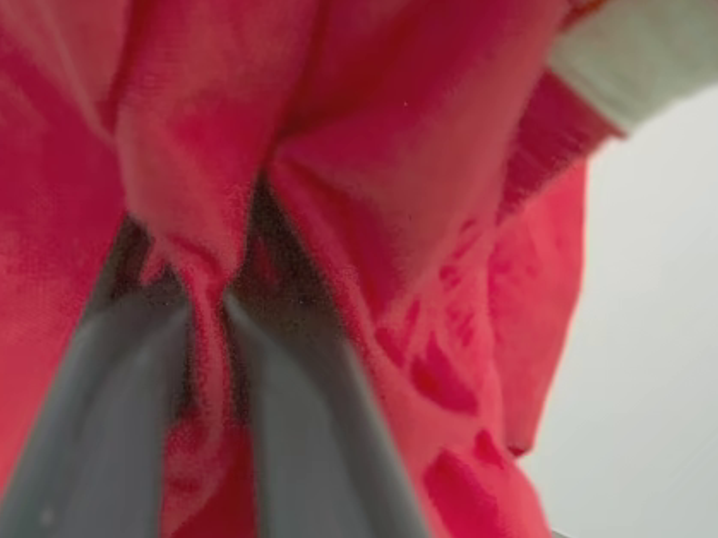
camera-to-point at (x=677, y=264) distance = 60.4 centimeters
deeper of the point at (x=712, y=196) and the point at (x=588, y=413) = the point at (x=588, y=413)
sensor-to-point at (x=628, y=179) distance = 58.8 centimeters
camera-to-point at (x=708, y=329) distance = 61.7 centimeters
range to the point at (x=691, y=451) = 66.2 centimeters
depth to the point at (x=715, y=201) = 57.6 centimeters
